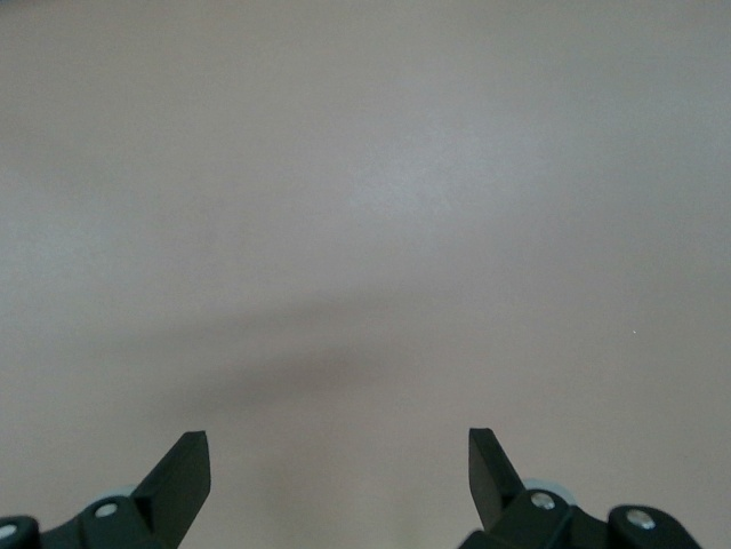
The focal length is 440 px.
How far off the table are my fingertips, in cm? 46.0cm
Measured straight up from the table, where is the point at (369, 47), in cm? 0.0cm
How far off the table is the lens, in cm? 61.6cm
